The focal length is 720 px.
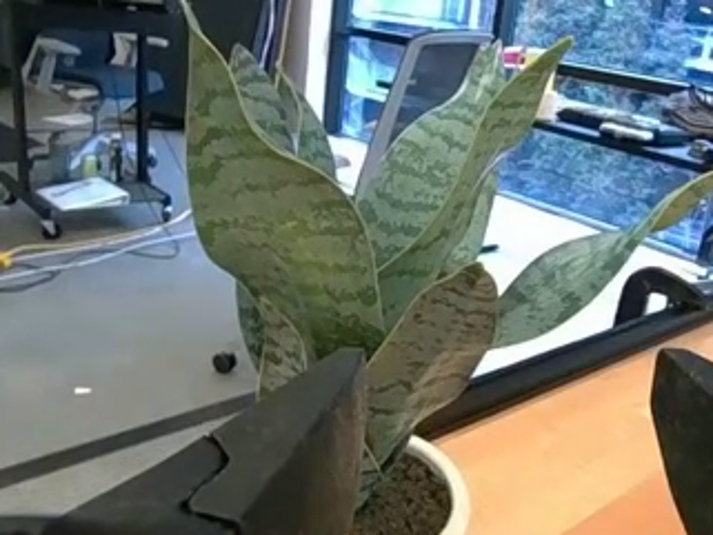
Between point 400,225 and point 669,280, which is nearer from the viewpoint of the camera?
point 400,225

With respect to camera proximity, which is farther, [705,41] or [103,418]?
[705,41]

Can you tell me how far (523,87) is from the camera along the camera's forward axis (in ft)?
0.637

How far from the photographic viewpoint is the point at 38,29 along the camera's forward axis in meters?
3.170

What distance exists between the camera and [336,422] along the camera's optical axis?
0.092 metres

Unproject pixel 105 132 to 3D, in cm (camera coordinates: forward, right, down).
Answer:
(356.5, -118.1, -64.7)

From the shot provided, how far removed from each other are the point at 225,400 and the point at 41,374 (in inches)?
21.47

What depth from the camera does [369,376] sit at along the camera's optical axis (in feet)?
0.695

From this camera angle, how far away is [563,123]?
2.668 m

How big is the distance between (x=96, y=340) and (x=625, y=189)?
233.6cm

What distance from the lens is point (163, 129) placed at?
3.668m

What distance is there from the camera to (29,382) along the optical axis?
2.174 meters

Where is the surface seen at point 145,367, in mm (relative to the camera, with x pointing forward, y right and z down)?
(2311, -643, 308)

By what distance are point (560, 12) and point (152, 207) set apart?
92.51 inches

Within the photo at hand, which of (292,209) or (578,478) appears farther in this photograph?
(578,478)

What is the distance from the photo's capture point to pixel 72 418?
2.028 metres

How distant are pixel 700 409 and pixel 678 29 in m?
3.757
